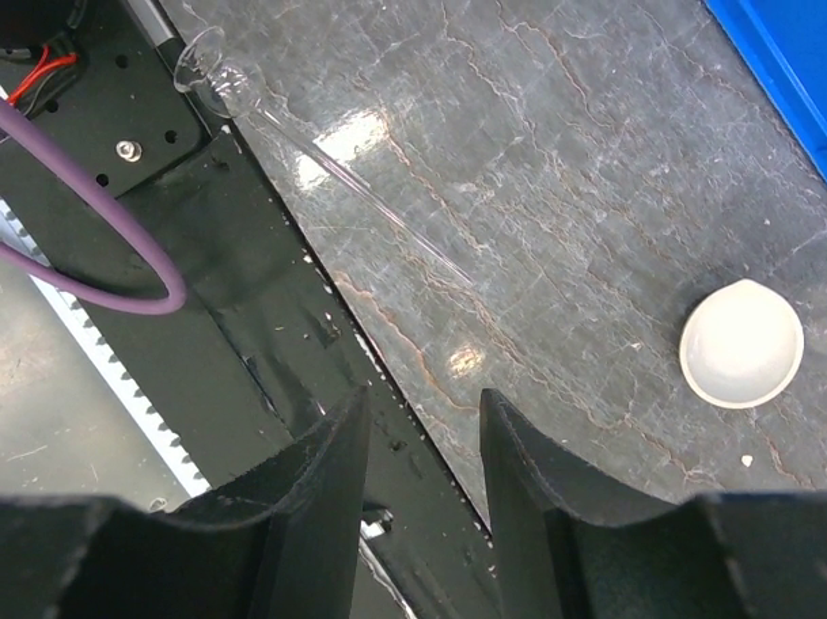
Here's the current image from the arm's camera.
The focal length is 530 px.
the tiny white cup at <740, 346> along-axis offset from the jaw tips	9 cm
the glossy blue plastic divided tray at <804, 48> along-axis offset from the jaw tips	17 cm
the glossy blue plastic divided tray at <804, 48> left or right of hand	Right
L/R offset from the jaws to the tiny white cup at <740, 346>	Right 17 cm
